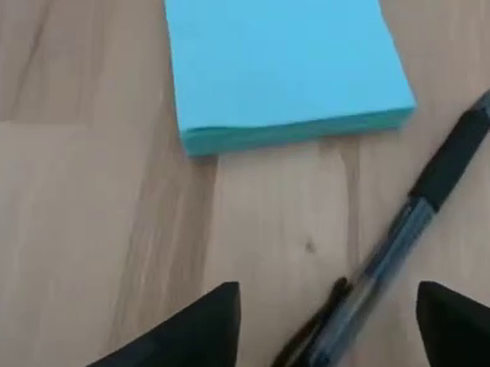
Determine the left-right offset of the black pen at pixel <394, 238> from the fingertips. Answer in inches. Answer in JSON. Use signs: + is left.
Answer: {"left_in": -0.9}
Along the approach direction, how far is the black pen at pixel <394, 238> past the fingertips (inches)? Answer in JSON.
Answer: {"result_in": 0.8}
